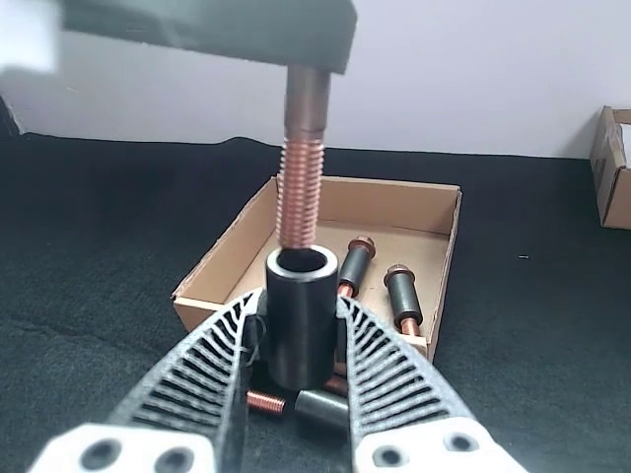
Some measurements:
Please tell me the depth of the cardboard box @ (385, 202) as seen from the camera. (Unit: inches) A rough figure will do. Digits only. 14
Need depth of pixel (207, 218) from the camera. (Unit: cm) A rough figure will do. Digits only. 43
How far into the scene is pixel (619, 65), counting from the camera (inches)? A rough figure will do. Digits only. 15
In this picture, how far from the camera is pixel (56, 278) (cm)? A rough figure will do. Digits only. 39
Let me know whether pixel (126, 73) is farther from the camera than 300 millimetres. yes
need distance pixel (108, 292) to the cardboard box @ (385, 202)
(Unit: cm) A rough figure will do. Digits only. 24
